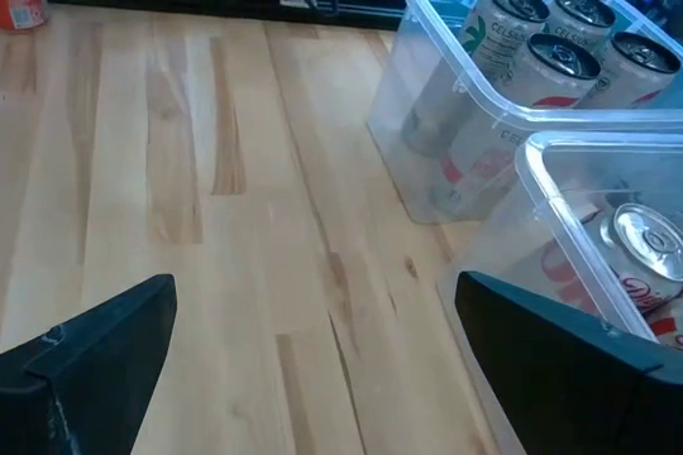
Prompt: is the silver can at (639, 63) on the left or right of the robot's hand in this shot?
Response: Right

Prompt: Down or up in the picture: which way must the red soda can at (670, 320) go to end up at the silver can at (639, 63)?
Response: Up

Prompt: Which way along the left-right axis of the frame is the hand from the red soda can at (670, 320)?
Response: Left

